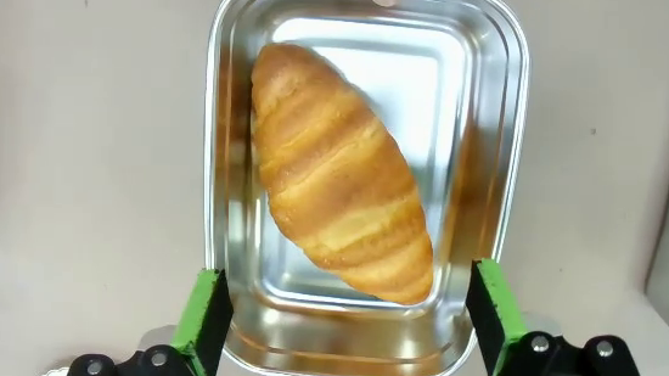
Can I get the width of the bread (cm)? 6.6 centimeters
Looking at this photo, is the bread or the beige counter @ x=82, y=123 farther from where the picture was taken? the beige counter
In this picture, how far from the camera is the container (cm)? 19.0 centimeters
How long is the bread, as best you can tell (cm)? 14.4 centimeters
